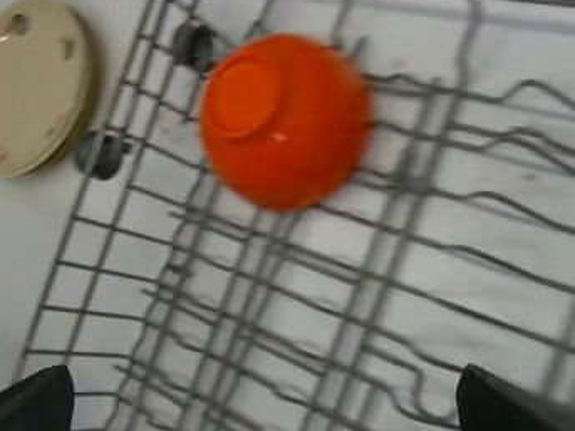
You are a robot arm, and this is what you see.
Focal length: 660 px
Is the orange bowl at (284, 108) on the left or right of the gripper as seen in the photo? right
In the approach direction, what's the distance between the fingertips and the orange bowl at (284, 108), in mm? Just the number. 226
